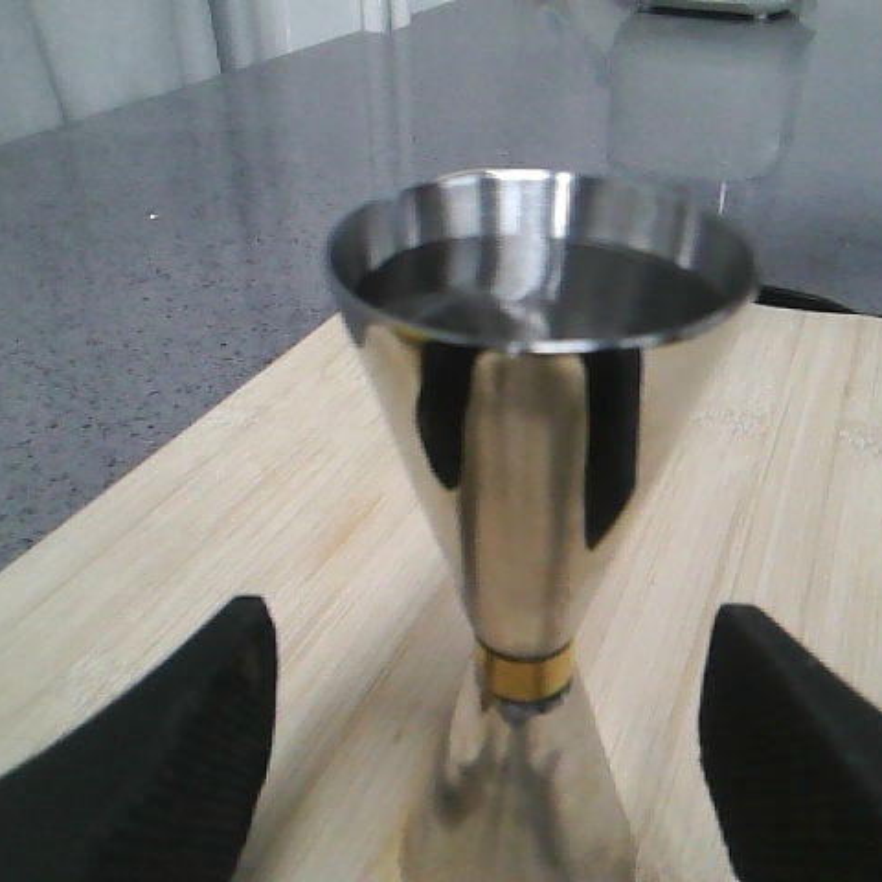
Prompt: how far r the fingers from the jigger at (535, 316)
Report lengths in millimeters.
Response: 45 millimeters

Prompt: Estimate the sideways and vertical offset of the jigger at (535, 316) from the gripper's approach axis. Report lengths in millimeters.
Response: right: 6 millimeters / up: 41 millimeters

